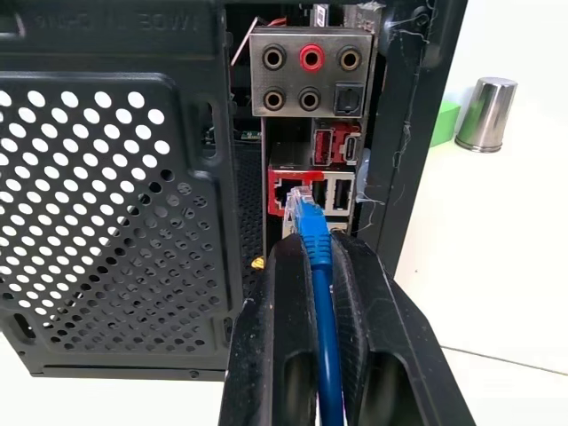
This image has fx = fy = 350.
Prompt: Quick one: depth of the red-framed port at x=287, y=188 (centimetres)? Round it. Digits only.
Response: 14

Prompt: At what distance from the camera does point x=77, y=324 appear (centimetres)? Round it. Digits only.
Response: 17

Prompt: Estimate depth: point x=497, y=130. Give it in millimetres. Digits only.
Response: 430

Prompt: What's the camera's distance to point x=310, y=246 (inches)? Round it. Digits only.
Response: 4

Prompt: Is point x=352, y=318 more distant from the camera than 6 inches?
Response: No

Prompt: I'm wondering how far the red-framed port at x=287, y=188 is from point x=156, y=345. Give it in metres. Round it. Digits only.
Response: 0.11

